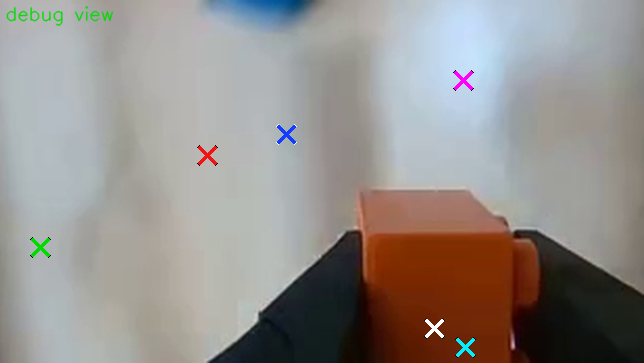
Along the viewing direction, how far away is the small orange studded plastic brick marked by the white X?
About 8.6cm from the camera.
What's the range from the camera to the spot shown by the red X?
It's about 29.4cm away.
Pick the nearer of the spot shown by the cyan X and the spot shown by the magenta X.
The spot shown by the cyan X is in front.
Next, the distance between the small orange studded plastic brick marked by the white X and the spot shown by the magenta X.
Roughly 16.8cm.
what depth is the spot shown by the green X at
I'd estimate 34.7cm.
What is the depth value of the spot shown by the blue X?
Somewhere near 27.6cm.
